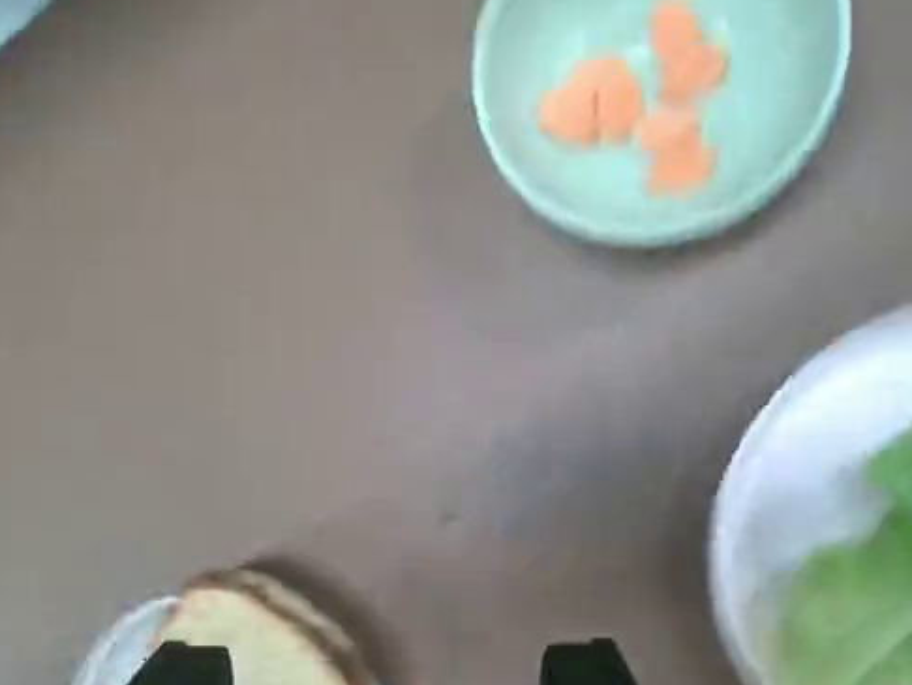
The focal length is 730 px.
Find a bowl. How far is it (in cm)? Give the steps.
Pixel: (779, 21)
Edges: (475, 107), (836, 107)
Apparent size = 836 - 475 = 361 px
Real size ≈ 12.3 cm
Depth = focal length · real size / apparent size = 730 · 12.3 / 361 = 24.9 cm
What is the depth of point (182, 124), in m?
0.349
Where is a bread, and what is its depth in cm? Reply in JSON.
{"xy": [295, 665], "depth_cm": 31.5}
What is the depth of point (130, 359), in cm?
36.6
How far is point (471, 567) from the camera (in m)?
0.326
